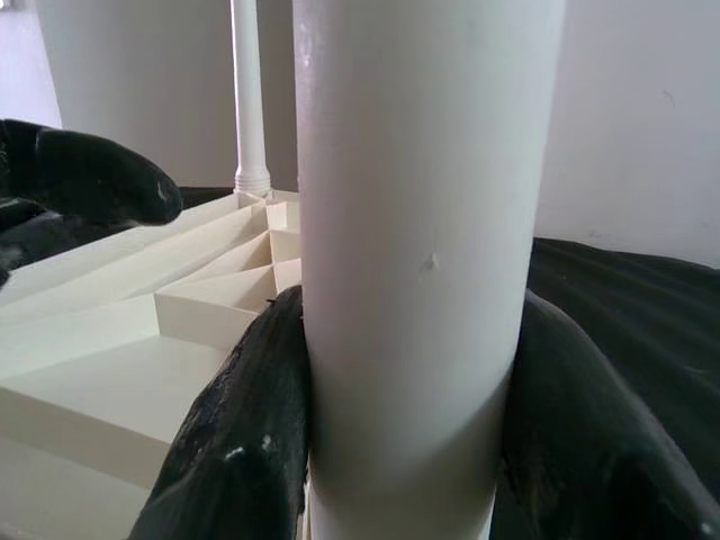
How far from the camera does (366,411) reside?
0.07 m

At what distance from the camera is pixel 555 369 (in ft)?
0.20

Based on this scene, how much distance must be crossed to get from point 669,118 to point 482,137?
550 millimetres

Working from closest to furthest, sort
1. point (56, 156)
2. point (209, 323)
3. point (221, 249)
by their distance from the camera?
point (56, 156) < point (209, 323) < point (221, 249)

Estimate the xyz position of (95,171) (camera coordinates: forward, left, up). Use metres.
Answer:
(0.155, 0.090, 0.032)

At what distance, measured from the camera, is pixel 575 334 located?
0.07 metres

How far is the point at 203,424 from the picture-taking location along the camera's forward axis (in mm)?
60

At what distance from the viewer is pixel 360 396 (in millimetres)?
65

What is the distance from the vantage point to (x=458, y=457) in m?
0.07

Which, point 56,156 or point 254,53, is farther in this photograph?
point 254,53

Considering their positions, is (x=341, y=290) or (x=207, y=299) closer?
(x=341, y=290)

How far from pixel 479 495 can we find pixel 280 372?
0.129ft

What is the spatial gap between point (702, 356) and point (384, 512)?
13.39 inches

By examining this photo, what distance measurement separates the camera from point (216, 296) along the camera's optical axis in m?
0.34

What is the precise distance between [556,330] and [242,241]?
1.431 ft

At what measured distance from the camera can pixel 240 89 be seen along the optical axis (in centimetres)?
53.4

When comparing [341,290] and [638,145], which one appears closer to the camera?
[341,290]

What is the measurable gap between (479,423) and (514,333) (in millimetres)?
15

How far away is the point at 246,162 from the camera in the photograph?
58.3 cm

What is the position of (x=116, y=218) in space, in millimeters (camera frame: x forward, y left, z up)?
(162, 87, 16)

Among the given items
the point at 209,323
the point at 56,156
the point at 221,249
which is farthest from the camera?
the point at 221,249

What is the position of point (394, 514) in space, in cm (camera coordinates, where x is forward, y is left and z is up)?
(7.1, -0.6, -4.0)
